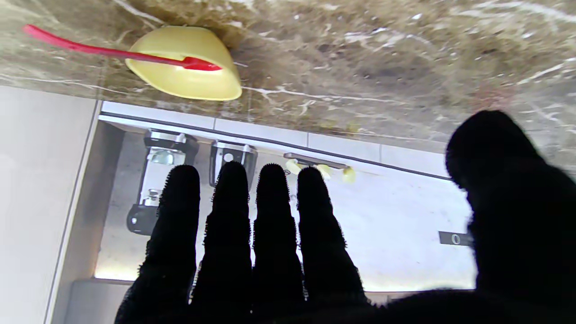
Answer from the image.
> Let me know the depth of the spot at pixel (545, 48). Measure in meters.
0.187m.
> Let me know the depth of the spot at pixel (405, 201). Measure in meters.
0.706m.
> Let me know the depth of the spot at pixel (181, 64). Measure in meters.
0.219m.
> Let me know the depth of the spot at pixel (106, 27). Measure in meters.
0.222m.
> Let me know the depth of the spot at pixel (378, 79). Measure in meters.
0.264m.
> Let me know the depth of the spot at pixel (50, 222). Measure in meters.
0.486m.
